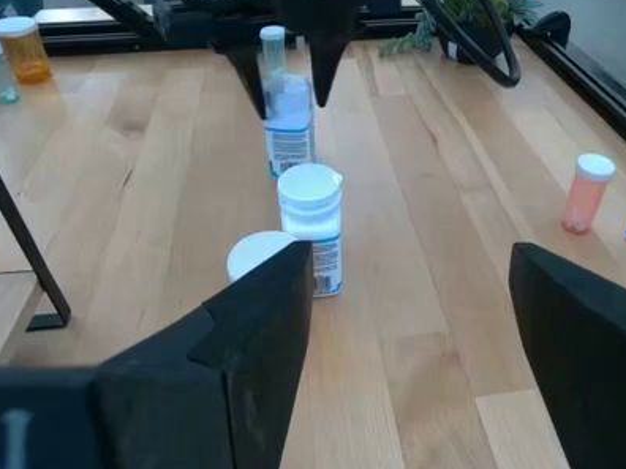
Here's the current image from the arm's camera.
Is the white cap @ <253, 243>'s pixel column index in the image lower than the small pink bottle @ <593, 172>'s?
Yes.
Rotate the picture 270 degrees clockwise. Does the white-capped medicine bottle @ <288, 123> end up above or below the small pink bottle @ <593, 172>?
Below.
